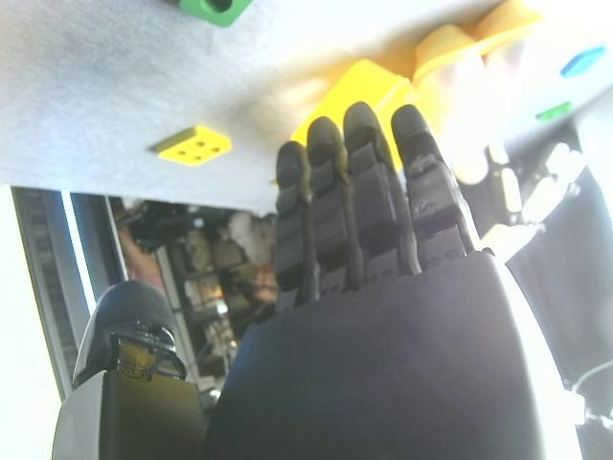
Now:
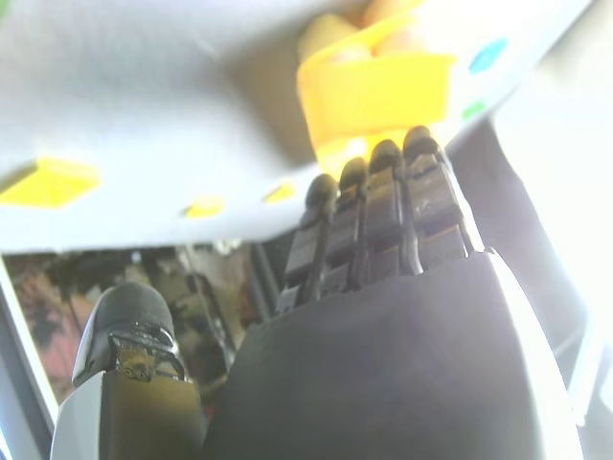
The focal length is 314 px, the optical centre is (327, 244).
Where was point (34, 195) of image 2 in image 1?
[184, 156]
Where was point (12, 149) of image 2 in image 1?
[184, 117]
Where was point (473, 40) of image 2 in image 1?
[571, 47]
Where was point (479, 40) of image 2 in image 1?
[577, 48]
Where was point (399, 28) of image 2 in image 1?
[512, 41]
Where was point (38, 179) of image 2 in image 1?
[192, 143]
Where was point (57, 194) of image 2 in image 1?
[199, 156]
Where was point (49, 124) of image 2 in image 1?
[216, 101]
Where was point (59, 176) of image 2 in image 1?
[206, 142]
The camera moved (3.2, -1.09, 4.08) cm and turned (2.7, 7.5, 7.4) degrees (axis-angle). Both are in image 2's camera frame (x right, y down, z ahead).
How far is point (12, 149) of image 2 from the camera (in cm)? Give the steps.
In image 1: (184, 117)
Lens distortion: too large to triangulate
Estimated depth ≈ 16.2 cm
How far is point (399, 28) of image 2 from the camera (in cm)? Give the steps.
In image 1: (512, 41)
Lens distortion: small
Corrected for the turn = (512, 41) rotated by (-2.7, -7.5, -7.4) degrees = (432, 55)
Disparity in x = 432 - 399 = 33 px
Pixels from centre = 432 - 327 = 105 px
Depth = (focal length × move right - pixels from centre × move ahead) / disparity = (314 × 3.2 - 105 × 4.08) / 33 = (1004.8 - 428.4) / 33 = 576.4 / 33 = 17.5 cm
